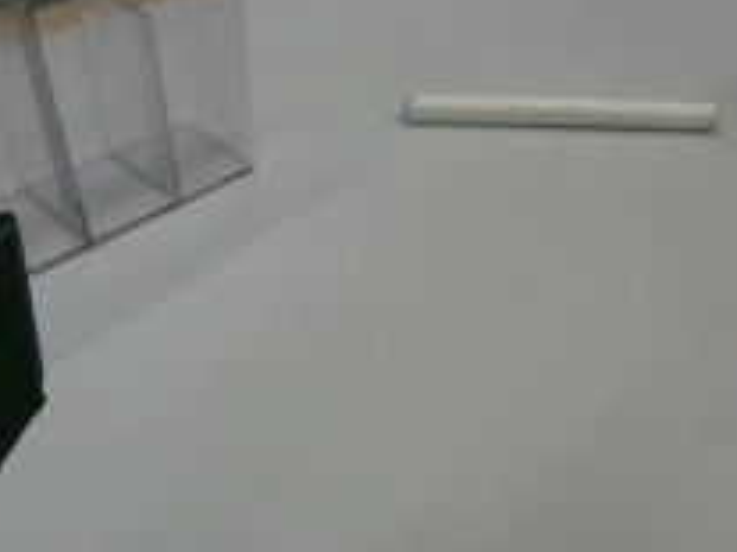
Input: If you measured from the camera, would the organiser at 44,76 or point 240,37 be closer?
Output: the organiser at 44,76
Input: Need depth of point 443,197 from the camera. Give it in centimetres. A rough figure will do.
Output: 33cm
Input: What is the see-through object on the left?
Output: It's a transparent holder divided into compartments, like a desk organiser.
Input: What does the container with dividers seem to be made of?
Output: Clear plastic
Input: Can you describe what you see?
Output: A whitish, pen-like stick lies on a pale grey surface, with a clear divided holder at the upper left and part of a dark object at the left edge.
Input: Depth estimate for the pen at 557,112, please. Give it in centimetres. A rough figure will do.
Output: 37cm
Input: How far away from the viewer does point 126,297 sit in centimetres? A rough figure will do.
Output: 28cm
